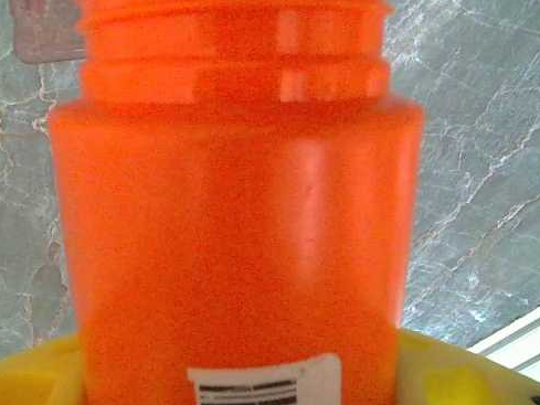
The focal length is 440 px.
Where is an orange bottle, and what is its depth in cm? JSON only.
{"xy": [236, 146], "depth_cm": 4.8}
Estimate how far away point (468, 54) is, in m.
0.148
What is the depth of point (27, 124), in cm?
15.4
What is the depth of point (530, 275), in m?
0.209
